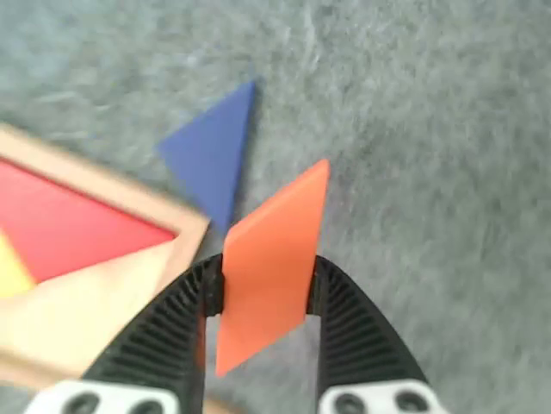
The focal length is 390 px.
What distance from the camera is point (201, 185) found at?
0.522 feet

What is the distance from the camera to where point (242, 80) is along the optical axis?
15.6 centimetres

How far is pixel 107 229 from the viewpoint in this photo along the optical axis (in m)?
0.164

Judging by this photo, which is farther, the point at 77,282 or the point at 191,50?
the point at 77,282

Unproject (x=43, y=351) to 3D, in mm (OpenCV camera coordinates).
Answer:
(-118, 71, 191)

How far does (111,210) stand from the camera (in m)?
0.162

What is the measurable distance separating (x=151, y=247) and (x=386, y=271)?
10.9 centimetres

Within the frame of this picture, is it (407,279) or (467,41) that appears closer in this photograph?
(467,41)

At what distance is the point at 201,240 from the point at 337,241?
6.2 cm

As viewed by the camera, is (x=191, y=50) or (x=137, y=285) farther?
(x=137, y=285)

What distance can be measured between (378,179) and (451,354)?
4.07 inches

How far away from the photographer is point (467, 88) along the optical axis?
0.160 m

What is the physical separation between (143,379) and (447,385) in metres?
0.184

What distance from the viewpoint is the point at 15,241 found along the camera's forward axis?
164 mm

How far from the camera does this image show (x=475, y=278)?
0.618ft

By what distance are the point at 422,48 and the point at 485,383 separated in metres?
0.174

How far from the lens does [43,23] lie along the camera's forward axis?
5.77 inches

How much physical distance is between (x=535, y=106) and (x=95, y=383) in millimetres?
183

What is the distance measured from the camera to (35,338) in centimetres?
18.8

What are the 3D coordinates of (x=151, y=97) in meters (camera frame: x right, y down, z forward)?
(-0.054, -0.044, 0.157)

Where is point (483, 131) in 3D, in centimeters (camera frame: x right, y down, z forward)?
(8.5, -3.2, 16.6)
